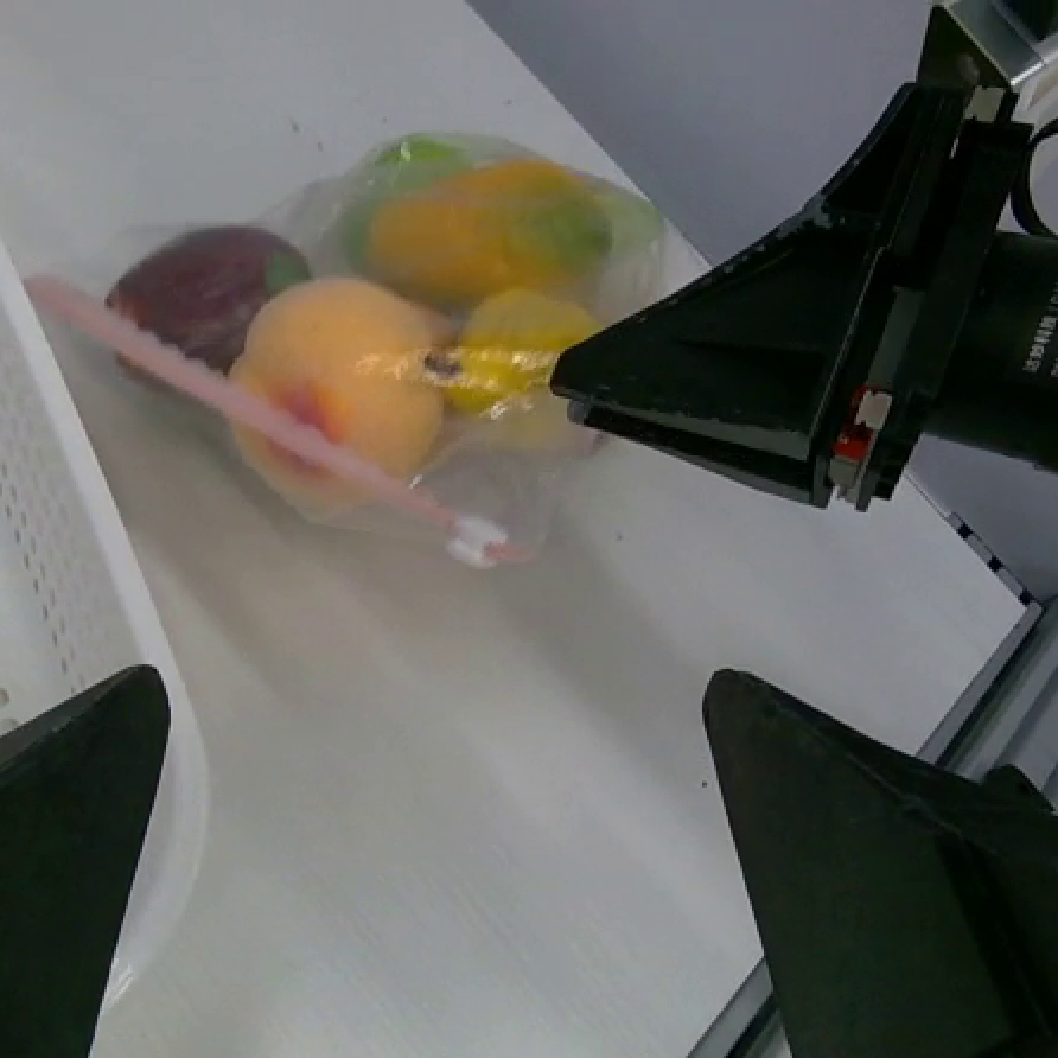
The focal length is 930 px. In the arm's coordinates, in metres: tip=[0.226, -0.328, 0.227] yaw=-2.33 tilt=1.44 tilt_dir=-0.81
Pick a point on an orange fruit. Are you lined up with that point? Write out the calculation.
Orange fruit: at (338, 378)
Where the gripper would land, going straight down: (215, 942)
Gap right in the image ≈ -0.002 m
Gap up in the image ≈ 0.162 m
Image right, in the arm's axes = (cos(yaw), sin(yaw)) = (cos(-2.33), sin(-2.33)) = (-0.688, -0.725)
Image up, in the arm's axes = (-sin(yaw), cos(yaw)) = (0.725, -0.688)
Move = gap right × image right + gap up × image up = -0.002 × (-0.688, -0.725) + 0.162 × (0.725, -0.688) = (0.119, -0.110) m
New position = tip + move = (0.226, -0.328) + (0.119, -0.110) = (0.345, -0.438) m
Distance to move = √(0.119² + (-0.110)²) = 0.162 m
Lined up (within 0.02 m)? 0.162 ≥ 0.02, so no
